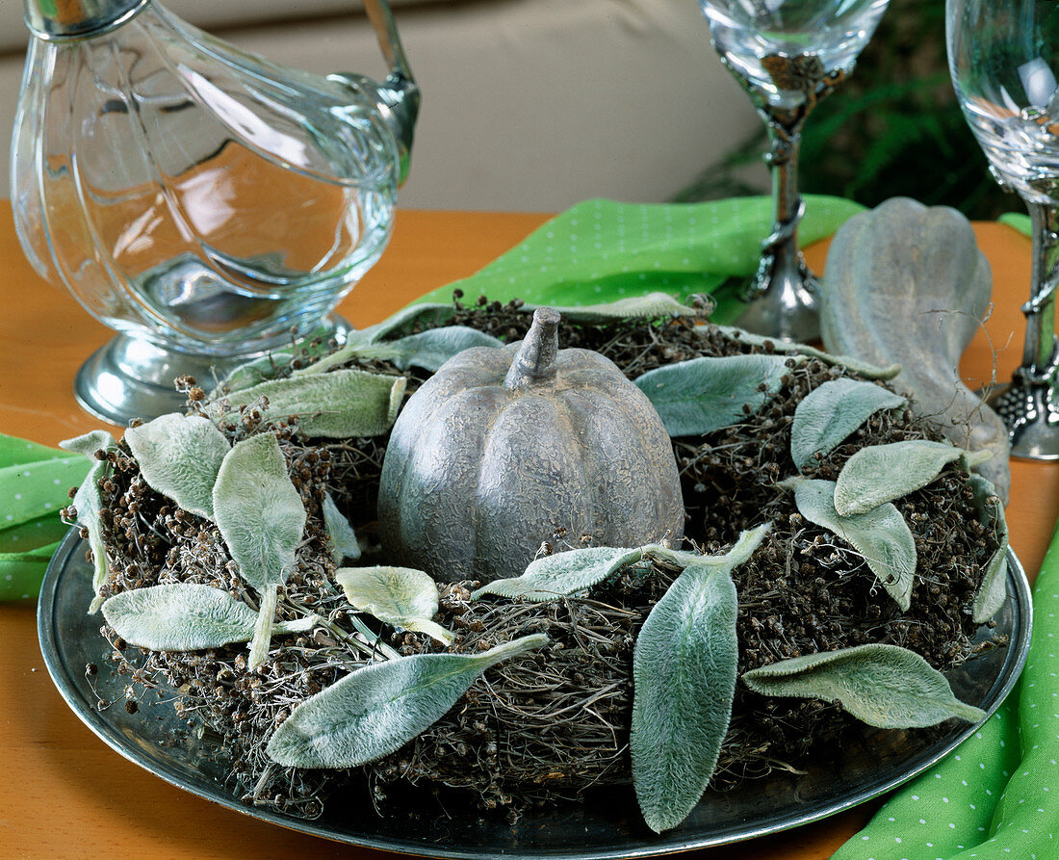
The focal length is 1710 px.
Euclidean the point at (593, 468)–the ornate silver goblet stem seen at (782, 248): 29 cm.
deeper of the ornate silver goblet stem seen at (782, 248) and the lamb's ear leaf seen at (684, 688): The ornate silver goblet stem.
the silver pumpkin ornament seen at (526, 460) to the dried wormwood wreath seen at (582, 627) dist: 6 cm.
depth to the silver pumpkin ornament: 52 cm.
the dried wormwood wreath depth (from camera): 48 cm.
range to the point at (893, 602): 50 cm.
